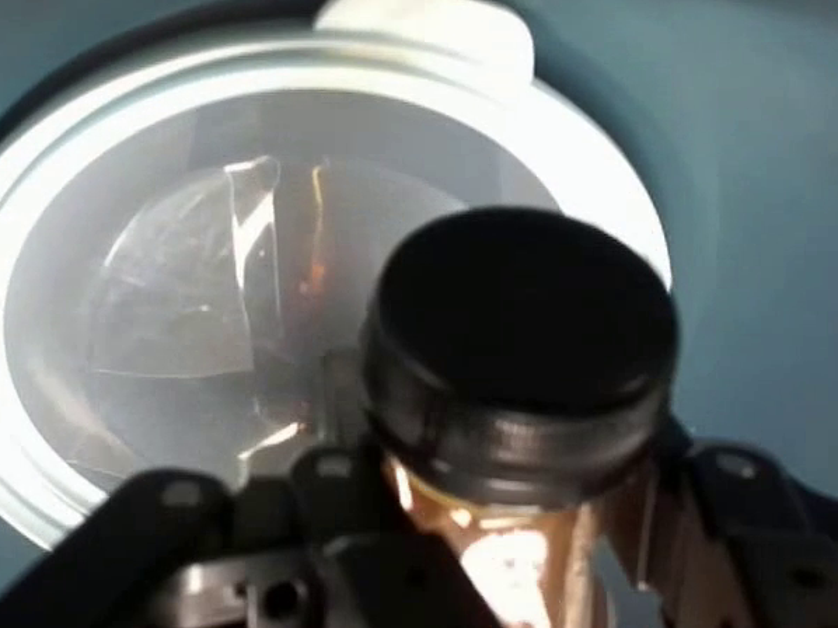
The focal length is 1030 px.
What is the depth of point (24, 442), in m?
0.27
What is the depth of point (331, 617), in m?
0.10
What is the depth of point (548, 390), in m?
0.12
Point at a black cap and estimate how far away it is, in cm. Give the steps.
Pixel: (517, 366)
Edge pixels: (363, 346), (673, 368)
Span in the image = sqrt((673 - 363)^2 + (368 - 346)^2) = 311 px
Real span ≈ 3.9 cm
Distance from the camera = focal length * real span / span in the image = 1030 * 3.9 / 311 = 12.9 cm
